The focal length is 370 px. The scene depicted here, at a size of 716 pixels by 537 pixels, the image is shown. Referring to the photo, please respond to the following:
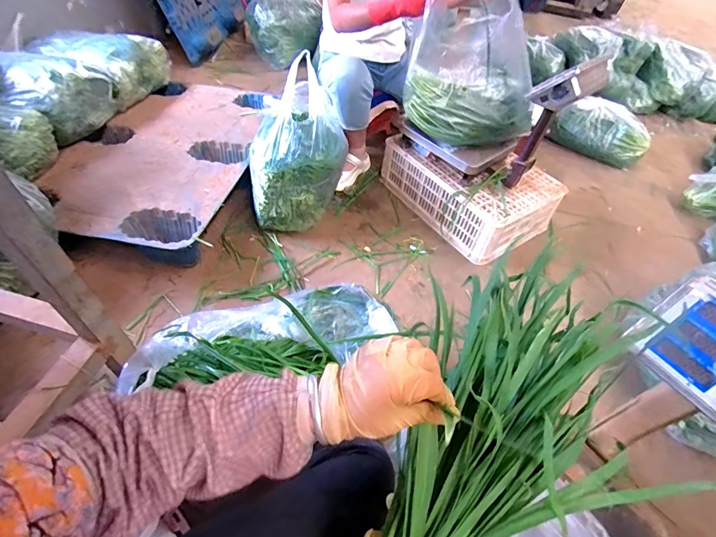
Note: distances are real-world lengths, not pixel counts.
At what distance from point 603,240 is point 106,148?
1836 millimetres

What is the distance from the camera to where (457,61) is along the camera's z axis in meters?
1.13

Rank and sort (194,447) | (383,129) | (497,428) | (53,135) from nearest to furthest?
(194,447), (497,428), (53,135), (383,129)

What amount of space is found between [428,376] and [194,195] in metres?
1.07

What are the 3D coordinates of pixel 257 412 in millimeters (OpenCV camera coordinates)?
(-82, 117, 300)

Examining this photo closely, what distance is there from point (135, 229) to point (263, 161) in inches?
16.91

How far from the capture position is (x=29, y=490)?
227 millimetres

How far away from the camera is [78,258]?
1.08 meters

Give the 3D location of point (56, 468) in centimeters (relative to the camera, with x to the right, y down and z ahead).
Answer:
(-20.1, 13.3, 24.7)

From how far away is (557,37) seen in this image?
196.5 centimetres

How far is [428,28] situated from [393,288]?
750 millimetres

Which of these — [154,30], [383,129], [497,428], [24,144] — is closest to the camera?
[497,428]

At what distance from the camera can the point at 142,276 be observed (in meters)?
1.14

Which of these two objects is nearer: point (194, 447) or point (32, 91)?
point (194, 447)

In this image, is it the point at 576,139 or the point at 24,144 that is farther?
the point at 576,139

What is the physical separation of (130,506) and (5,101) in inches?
54.07

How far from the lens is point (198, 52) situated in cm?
206.4

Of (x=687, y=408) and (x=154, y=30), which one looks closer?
(x=687, y=408)

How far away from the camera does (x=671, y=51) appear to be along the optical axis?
1967mm

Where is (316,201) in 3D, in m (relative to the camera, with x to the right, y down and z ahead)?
(-0.134, -0.217, 1.201)

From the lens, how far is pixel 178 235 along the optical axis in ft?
3.75

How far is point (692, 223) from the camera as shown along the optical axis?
1446 millimetres

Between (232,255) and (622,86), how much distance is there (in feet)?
7.30
